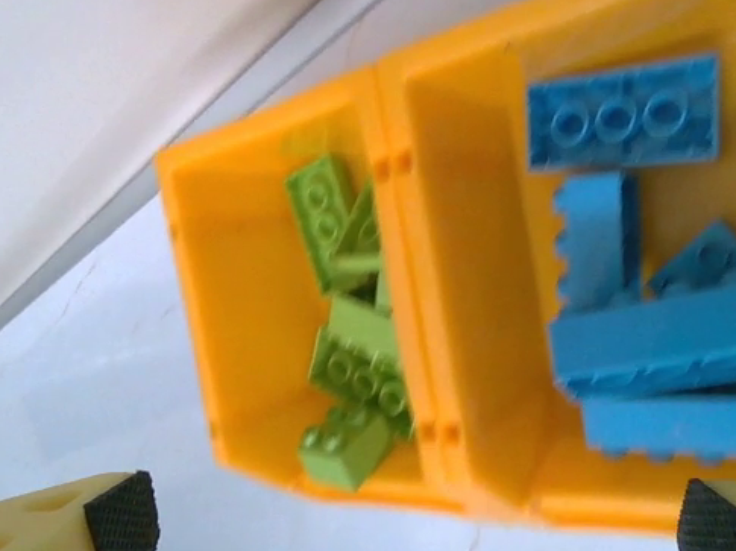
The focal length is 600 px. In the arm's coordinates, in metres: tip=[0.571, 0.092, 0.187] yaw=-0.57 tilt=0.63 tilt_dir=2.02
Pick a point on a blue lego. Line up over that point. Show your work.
Blue lego: pixel (641, 114)
Going straight down, the gripper lands at: (608, 350)
Offset right in the image ~ -0.001 m
Offset up in the image ~ 0.077 m
Image right, in the arm's axes = (cos(yaw), sin(yaw)) = (cos(-0.57), sin(-0.57)) = (0.842, -0.540)
Image up, in the arm's axes = (-sin(yaw), cos(yaw)) = (0.540, 0.842)
Move = offset right * image right + offset up * image up = -0.001 * (0.842, -0.540) + 0.077 * (0.540, 0.842) = (0.041, 0.065) m
Target = tip + move = (0.571, 0.092) + (0.041, 0.065) = (0.612, 0.157) m
Distance to move = sqrt(0.041**2 + 0.065**2) = 0.077 m
Lined up already (within 0.02 m)? 0.077 >= 0.02, so no
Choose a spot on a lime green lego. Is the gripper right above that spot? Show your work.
Lime green lego: pixel (343, 450)
Going straight down, the gripper lands at: (608, 350)
Offset right in the image ~ -0.110 m
Offset up in the image ~ -0.060 m
Image right, in the arm's axes = (cos(yaw), sin(yaw)) = (cos(-0.57), sin(-0.57)) = (0.842, -0.540)
Image up, in the arm's axes = (-sin(yaw), cos(yaw)) = (0.540, 0.842)
Move = offset right * image right + offset up * image up = -0.110 * (0.842, -0.540) + (-0.060) * (0.540, 0.842) = (-0.125, 0.009) m
Target = tip + move = (0.571, 0.092) + (-0.125, 0.009) = (0.446, 0.101) m
Distance to move = sqrt((-0.125)**2 + 0.009**2) = 0.125 m
Lined up (within 0.02 m)? 0.125 >= 0.02, so no
